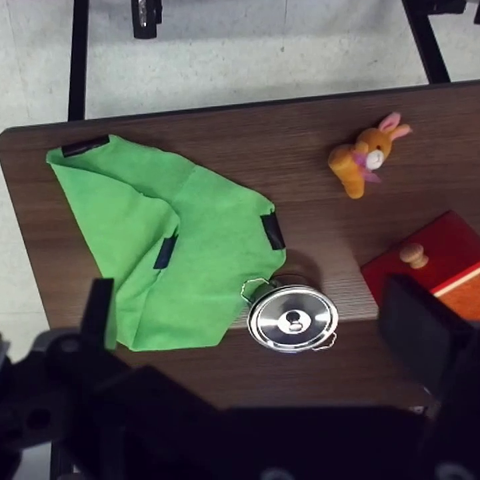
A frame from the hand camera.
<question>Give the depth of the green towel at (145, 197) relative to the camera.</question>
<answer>approximately 51.4 cm</answer>
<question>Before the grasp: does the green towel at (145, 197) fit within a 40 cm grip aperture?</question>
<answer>yes</answer>
